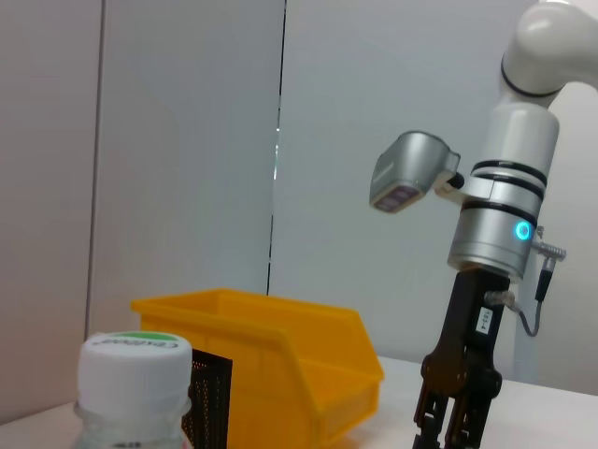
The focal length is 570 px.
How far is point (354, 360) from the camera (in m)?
0.586
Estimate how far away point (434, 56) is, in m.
0.893
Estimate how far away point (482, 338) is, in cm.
43.7
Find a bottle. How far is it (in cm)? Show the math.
Location: (134, 402)
Opposite edges: (79, 390), (187, 391)
Size in pixels = sqrt((187 - 79)^2 + (391 - 390)^2) = 108 px
Real size: about 3.0 cm
Distance = focal length * real size / size in pixels = 570 * 3.0 / 108 = 15.8 cm
